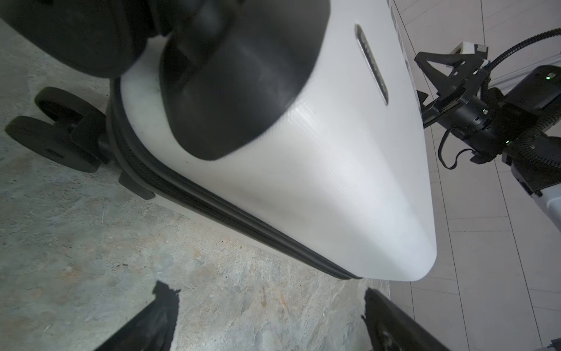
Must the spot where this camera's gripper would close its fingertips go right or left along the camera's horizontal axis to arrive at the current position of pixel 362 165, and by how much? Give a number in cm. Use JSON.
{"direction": "right", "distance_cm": 5.1}

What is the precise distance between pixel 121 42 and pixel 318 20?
0.245 feet

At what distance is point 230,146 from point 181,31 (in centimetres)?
4.2

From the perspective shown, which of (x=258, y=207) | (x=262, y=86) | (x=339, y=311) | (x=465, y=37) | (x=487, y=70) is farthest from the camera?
(x=465, y=37)

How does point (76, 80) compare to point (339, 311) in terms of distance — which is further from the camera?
point (339, 311)

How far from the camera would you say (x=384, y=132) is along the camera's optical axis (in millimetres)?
132

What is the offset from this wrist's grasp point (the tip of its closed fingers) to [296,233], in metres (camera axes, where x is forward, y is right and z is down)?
(0.061, 0.020, -0.015)

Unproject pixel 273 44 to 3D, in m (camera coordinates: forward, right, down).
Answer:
(0.071, 0.000, -0.047)

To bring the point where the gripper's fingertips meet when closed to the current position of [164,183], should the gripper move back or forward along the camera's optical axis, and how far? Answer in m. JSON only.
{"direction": "forward", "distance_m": 0.024}

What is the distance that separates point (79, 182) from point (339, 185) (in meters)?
0.24

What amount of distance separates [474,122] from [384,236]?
37.0cm

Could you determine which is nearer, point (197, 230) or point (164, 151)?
point (164, 151)

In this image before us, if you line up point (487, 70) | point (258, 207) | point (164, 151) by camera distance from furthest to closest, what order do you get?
point (487, 70) > point (258, 207) > point (164, 151)

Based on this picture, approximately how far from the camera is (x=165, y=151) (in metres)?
0.11

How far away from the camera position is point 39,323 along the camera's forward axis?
0.16m

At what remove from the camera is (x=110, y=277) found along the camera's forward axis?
19.3cm

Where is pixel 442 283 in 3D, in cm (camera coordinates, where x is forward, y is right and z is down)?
(63.7, 55.7, 29.9)

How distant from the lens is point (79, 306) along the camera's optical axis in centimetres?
17.6

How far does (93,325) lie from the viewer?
7.11 inches

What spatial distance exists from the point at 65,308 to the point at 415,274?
12.91 inches

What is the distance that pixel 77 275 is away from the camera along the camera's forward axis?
0.586 ft

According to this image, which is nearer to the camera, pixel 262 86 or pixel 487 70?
pixel 262 86

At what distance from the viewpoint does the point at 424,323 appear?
0.64 meters

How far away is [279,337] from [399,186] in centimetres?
30.2

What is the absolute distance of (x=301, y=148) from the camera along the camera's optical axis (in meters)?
0.09

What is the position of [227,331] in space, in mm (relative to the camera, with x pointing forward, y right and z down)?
(264, -60, 184)

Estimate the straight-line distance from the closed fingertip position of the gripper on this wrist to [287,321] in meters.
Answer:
0.30
